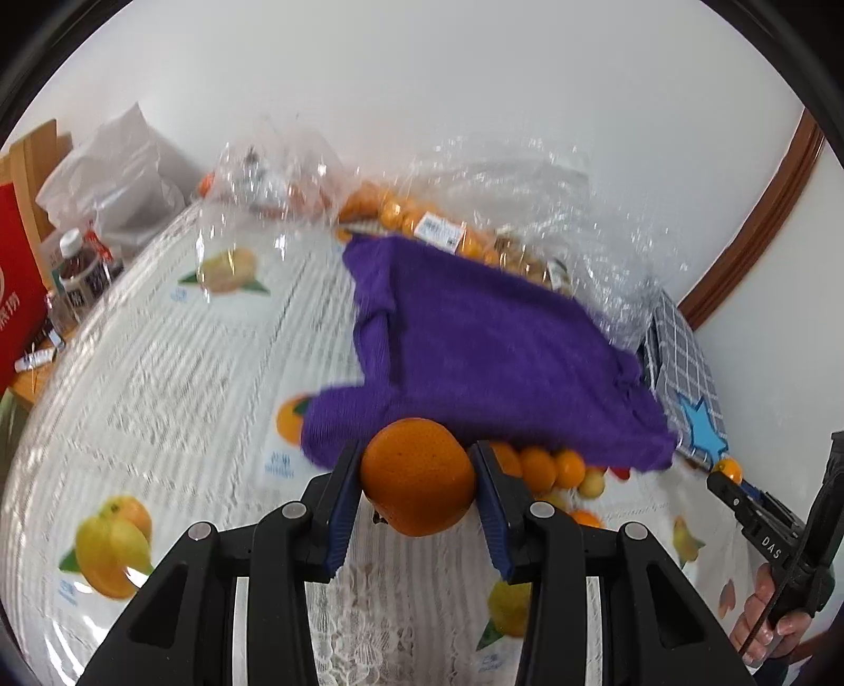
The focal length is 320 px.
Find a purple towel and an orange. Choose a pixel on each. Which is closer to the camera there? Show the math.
Purple towel: pixel (461, 344), depth: about 29.1 cm
Orange: pixel (417, 475), depth: about 9.6 cm
Comparison: 9.6 < 29.1
Closer to the camera: orange
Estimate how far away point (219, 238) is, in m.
0.23
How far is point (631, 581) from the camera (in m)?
0.05
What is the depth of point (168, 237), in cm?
24.8
